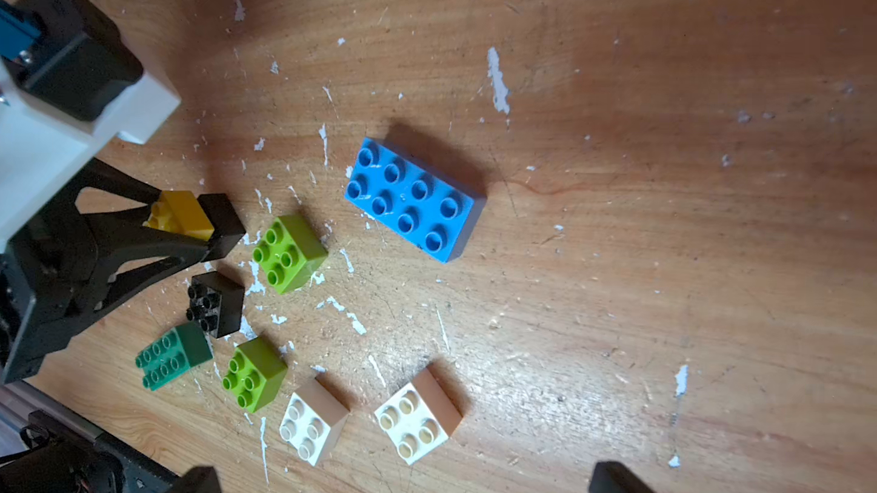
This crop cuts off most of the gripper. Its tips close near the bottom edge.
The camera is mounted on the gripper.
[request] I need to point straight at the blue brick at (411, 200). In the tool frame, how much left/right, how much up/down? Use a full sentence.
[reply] The gripper should go 0.1 cm to the right and 2.3 cm up.
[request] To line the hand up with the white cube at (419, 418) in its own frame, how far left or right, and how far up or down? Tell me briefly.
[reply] You'd move 0.6 cm to the right and 7.4 cm down.
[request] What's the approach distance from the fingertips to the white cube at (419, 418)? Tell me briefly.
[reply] Something like 8.8 cm.
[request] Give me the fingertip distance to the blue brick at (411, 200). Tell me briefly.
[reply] I estimate 12.1 cm.
